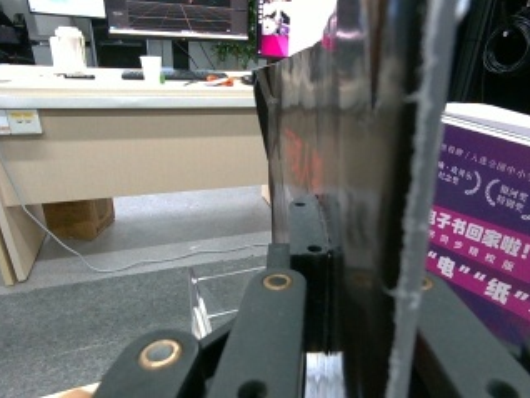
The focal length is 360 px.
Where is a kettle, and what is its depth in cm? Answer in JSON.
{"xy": [69, 49], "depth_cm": 136.7}
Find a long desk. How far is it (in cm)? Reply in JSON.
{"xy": [104, 82], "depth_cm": 131.2}
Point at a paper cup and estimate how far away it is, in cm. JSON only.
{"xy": [150, 69], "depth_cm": 134.9}
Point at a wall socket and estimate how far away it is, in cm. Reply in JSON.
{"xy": [7, 122], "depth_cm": 114.1}
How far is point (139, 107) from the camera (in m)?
1.256
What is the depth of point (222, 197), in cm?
223.3
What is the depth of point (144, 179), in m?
1.395
